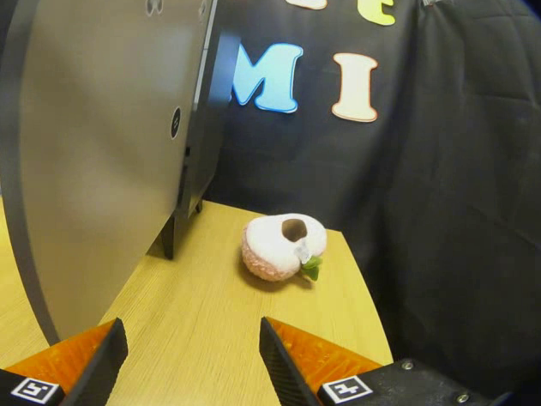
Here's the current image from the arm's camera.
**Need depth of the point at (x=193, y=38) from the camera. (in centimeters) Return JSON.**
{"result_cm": 27.4}

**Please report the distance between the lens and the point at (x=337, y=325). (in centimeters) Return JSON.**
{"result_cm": 45.0}

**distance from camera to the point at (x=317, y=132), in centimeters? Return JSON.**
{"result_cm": 90.5}

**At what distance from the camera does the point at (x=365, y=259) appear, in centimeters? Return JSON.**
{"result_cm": 102.3}

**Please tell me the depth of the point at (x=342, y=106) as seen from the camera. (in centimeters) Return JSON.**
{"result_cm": 89.2}

